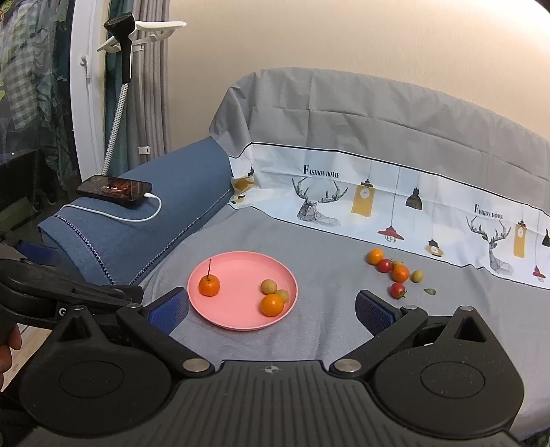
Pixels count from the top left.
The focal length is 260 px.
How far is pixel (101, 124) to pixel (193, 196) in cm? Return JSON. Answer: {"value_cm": 77.9}
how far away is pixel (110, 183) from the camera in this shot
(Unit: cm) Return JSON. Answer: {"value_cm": 43.9}
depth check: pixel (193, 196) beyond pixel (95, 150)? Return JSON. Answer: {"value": false}
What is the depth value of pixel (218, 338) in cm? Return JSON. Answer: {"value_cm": 37.8}
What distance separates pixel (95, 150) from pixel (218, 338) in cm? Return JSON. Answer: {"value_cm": 109.8}
